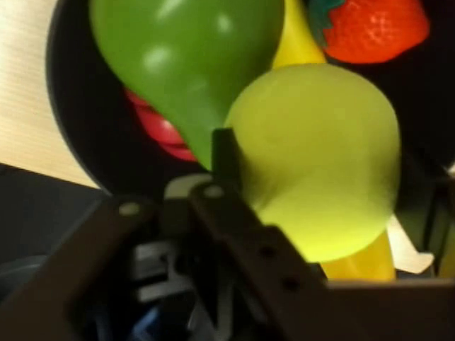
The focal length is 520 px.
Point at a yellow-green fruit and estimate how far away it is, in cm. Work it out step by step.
Location: (315, 148)
Edge pixels: (299, 65), (344, 258)
Size in pixels = sqrt((344 - 299)**2 + (258 - 65)**2) = 198 px
Actual size ~ 6.1 cm
Depth = focal length * actual size / size in pixels = 520 * 6.1 / 198 = 16.0 cm
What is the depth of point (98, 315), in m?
0.099
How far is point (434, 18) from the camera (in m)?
0.245
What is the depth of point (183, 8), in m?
0.184
